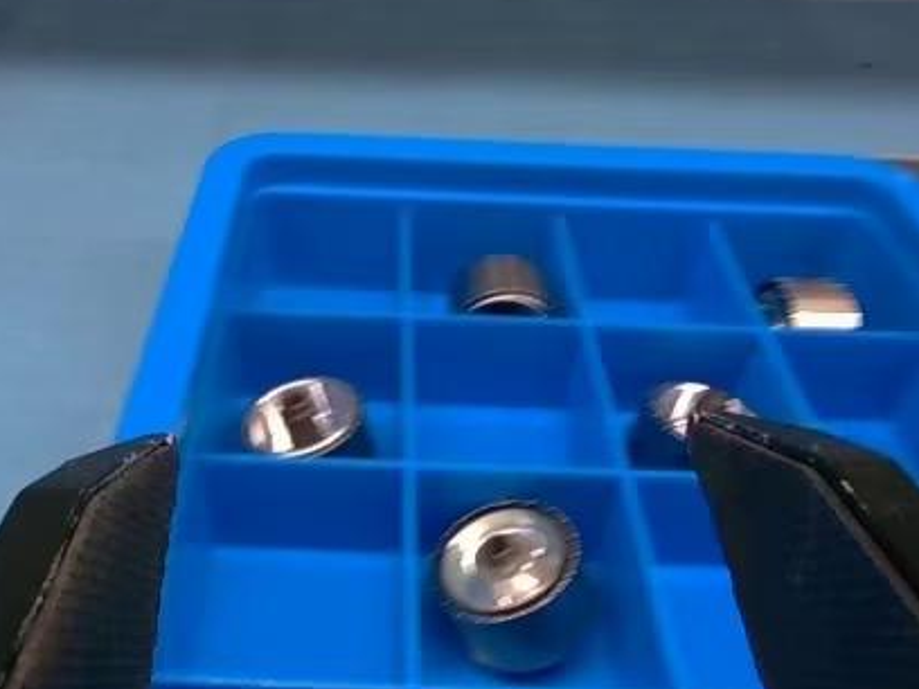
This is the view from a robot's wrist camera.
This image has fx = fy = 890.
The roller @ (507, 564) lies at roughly 203 millimeters from the camera.
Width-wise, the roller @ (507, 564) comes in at 33 millimeters.
